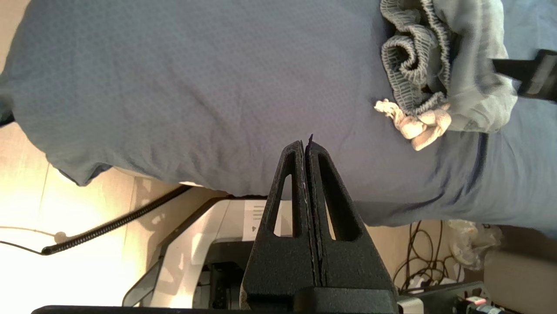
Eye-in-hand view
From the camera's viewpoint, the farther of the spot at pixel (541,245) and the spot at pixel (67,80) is the spot at pixel (541,245).
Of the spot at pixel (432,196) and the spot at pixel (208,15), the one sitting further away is the spot at pixel (432,196).
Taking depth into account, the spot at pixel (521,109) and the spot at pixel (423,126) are 400 mm apart.
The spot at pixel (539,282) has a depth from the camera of 1171 mm.
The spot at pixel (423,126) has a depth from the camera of 431 mm.
